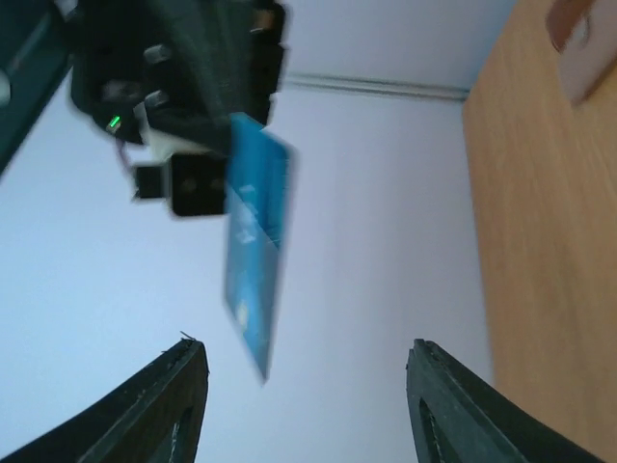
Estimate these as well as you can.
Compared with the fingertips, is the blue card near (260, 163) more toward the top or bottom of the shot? The blue card near (260, 163) is closer to the top edge than the fingertips.
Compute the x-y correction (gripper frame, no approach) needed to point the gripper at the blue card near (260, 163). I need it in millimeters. Go 16 mm left and 38 mm up.
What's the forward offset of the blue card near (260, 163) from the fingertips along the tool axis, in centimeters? 4.8 cm or so.
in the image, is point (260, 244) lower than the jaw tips No.
